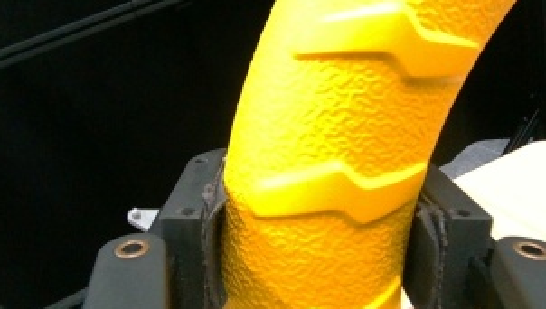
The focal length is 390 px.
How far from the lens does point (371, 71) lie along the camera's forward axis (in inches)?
2.38

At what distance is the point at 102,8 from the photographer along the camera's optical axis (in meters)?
0.947

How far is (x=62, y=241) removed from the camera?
1122 mm

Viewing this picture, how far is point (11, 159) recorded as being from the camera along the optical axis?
39.54 inches

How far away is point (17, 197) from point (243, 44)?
2.408 ft

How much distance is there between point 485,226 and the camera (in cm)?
7.0

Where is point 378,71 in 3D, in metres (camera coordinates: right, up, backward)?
(0.016, 0.013, -0.060)

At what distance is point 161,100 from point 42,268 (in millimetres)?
604

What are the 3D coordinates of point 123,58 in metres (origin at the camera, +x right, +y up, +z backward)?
(-0.380, 0.244, -1.003)

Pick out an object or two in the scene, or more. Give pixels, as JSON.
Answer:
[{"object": "yellow ring", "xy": [335, 214]}]

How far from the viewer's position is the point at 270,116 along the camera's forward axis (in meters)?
0.065

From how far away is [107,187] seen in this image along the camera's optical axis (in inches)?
43.66

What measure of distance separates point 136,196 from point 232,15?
1.903 feet

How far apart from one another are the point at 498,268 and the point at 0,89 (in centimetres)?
113.0

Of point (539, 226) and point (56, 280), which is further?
point (56, 280)

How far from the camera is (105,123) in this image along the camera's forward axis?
3.437 ft

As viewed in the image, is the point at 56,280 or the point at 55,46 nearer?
the point at 55,46
